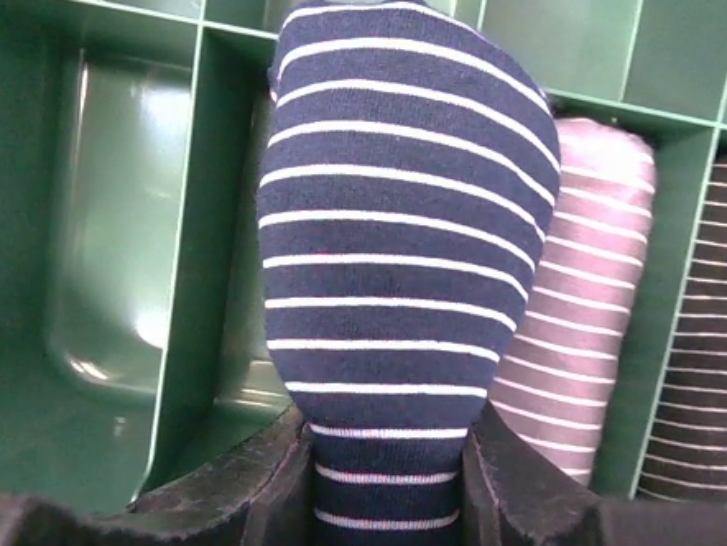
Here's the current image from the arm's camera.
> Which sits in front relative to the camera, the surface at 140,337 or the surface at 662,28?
the surface at 662,28
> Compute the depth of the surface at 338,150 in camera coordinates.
approximately 99 millimetres
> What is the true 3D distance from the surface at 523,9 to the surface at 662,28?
approximately 43 millimetres
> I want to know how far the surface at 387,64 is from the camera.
approximately 100 millimetres
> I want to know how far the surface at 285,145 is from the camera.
approximately 105 millimetres
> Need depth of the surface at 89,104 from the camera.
approximately 211 millimetres
